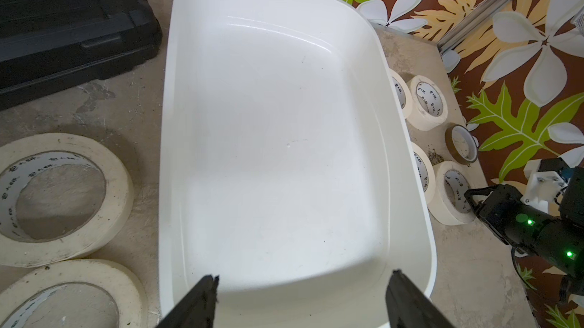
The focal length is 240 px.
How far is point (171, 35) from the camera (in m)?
0.265
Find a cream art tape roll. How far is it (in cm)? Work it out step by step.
Position in the image: (435, 110)
Edge pixels: (426, 130), (429, 79)
Size in pixels = sqrt((429 - 426)^2 + (130 - 79)^2) = 51 px
True size ≈ 11.8 cm
Distance = focal length * true size / size in pixels = 240 * 11.8 / 51 = 55.5 cm
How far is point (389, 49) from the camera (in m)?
0.604
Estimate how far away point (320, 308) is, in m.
0.305
